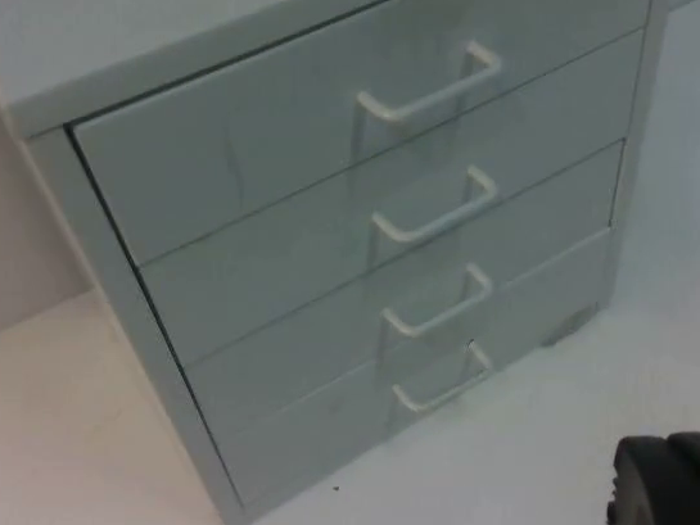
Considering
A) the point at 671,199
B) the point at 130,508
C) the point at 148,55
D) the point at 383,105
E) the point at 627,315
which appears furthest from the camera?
the point at 671,199

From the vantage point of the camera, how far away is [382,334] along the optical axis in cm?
49.2

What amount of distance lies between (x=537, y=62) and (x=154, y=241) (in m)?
0.223

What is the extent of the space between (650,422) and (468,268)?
0.184 metres

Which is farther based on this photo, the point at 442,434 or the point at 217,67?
the point at 442,434

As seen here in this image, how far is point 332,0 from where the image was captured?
1.094 feet

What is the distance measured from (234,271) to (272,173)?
0.183ft

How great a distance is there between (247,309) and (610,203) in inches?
11.02

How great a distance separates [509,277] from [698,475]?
413 millimetres

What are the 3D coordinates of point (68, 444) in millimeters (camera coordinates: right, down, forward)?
(-212, 138, 599)

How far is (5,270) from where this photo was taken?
655mm

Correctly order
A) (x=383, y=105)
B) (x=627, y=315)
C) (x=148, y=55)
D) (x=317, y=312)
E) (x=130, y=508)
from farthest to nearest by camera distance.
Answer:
(x=627, y=315)
(x=130, y=508)
(x=317, y=312)
(x=383, y=105)
(x=148, y=55)

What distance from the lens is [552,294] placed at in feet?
1.898

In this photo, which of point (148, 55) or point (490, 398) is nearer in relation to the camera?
point (148, 55)

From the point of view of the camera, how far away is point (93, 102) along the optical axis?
0.988ft

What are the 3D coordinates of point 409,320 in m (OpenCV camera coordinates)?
(0.038, 0.037, 0.499)

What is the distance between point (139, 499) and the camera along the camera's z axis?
0.558m

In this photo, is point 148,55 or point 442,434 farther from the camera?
point 442,434

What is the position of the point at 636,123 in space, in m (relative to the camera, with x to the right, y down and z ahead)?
(0.185, -0.090, 0.513)

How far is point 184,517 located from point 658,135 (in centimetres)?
57.4

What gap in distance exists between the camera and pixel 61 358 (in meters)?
0.662

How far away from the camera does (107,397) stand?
0.627 meters

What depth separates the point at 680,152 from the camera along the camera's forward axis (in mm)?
766
